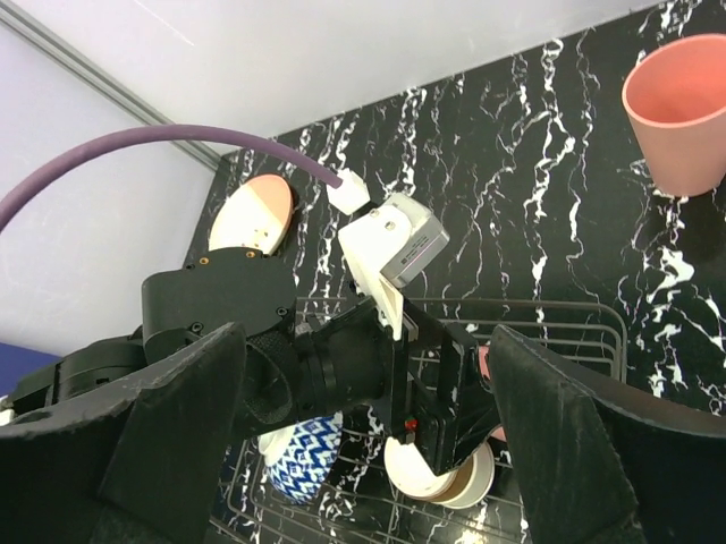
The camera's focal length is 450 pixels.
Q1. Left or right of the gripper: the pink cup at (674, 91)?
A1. Right

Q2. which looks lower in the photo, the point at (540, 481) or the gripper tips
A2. The point at (540, 481)

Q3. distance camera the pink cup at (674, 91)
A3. Roughly 39.2 cm

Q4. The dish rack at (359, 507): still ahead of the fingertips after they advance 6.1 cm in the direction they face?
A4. No

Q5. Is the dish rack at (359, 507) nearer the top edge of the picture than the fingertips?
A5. No

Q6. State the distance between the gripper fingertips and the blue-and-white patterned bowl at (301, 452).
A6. Roughly 33.8 cm

